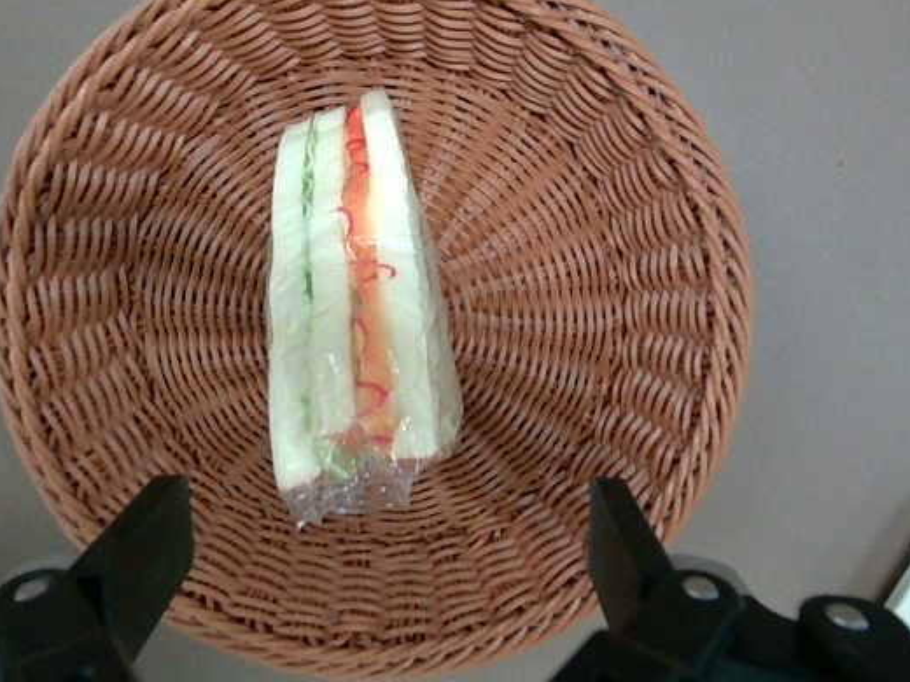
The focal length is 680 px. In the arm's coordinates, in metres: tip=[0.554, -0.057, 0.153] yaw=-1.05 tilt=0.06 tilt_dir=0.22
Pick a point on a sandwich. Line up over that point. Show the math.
Sandwich: pixel (357, 301)
Where the gripper would land: (400, 448)
Offset right in the picture ≈ -0.013 m
Offset up in the picture ≈ 0.038 m
Picture right, in the arm's axes = (cos(yaw), sin(yaw)) = (cos(-1.05), sin(-1.05)) = (0.498, -0.867)
Picture up, in the arm's axes = (-sin(yaw), cos(yaw)) = (0.867, 0.498)
Move = offset right · picture right + offset up · picture up = -0.013 · (0.498, -0.867) + 0.038 · (0.867, 0.498) = (0.026, 0.030) m
New position = tip + move = (0.554, -0.057) + (0.026, 0.030) = (0.580, -0.027) m
Length of the move = √(0.026² + 0.030²) = 0.040 m
Lined up before the move (within 0.02 m)? 0.040 ≥ 0.02, so no
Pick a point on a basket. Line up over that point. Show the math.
Basket: pixel (616, 210)
Where the gripper would land: (400, 448)
Offset right in the picture ≈ 0.090 m
Offset up in the picture ≈ 0.062 m
Picture right, in the arm's axes = (cos(yaw), sin(yaw)) = (cos(-1.05), sin(-1.05)) = (0.498, -0.867)
Picture up, in the arm's axes = (-sin(yaw), cos(yaw)) = (0.867, 0.498)
Move = offset right · picture right + offset up · picture up = 0.090 · (0.498, -0.867) + 0.062 · (0.867, 0.498) = (0.099, -0.047) m
New position = tip + move = (0.554, -0.057) + (0.099, -0.047) = (0.653, -0.104) m
Length of the move = √(0.099² + (-0.047)²) = 0.110 m
Lined up before the move (within 0.02 m)? 0.110 ≥ 0.02, so no
